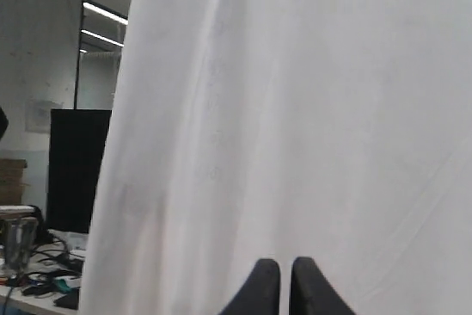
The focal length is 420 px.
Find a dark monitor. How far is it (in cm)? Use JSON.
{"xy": [76, 169], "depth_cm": 128.5}
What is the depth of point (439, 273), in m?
0.71
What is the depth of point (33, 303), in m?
1.13
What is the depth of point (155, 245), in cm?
91.4
